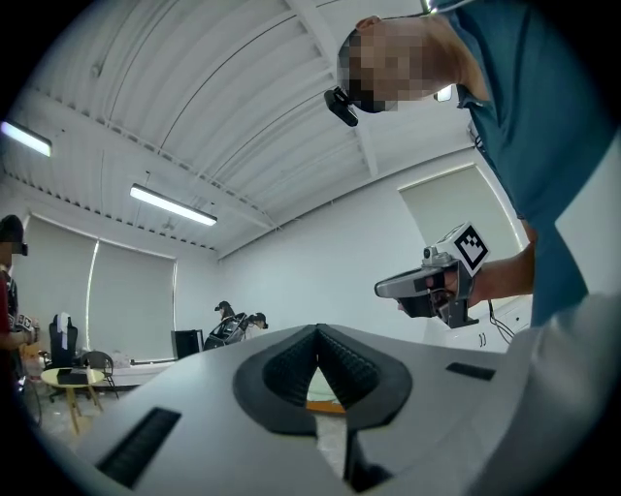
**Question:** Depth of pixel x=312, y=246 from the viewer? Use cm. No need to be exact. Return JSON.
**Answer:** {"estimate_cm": 228}

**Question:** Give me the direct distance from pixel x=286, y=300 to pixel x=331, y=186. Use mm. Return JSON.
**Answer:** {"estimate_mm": 1948}

